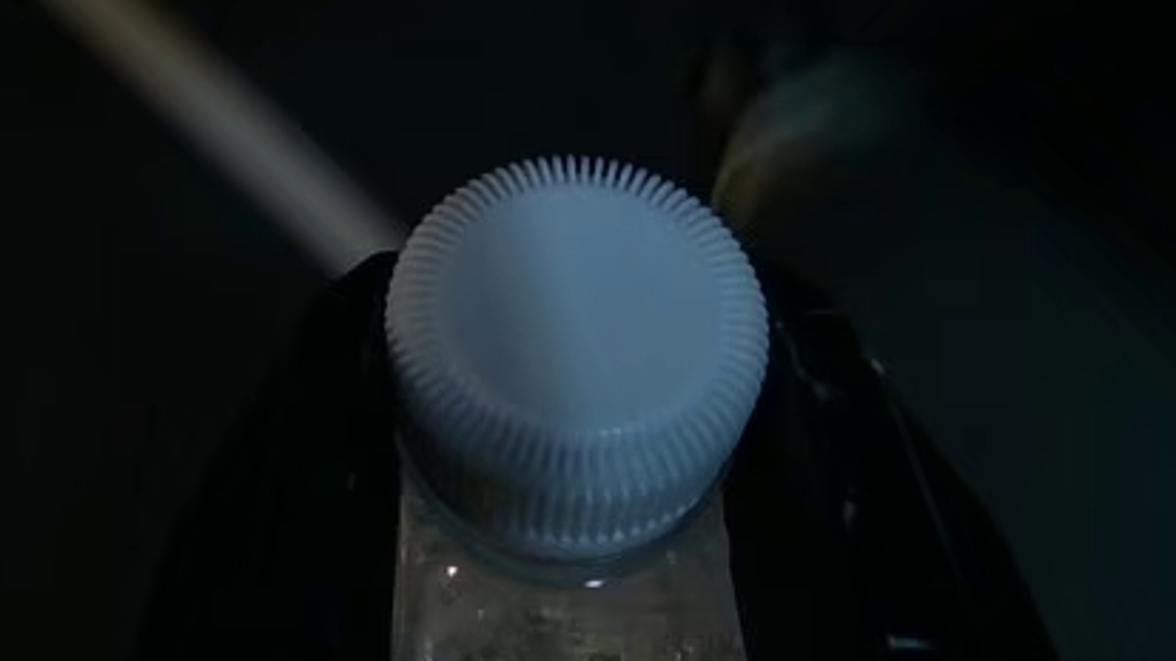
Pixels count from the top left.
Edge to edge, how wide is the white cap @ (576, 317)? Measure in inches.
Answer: 1.0in
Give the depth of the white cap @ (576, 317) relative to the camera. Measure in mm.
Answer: 79mm
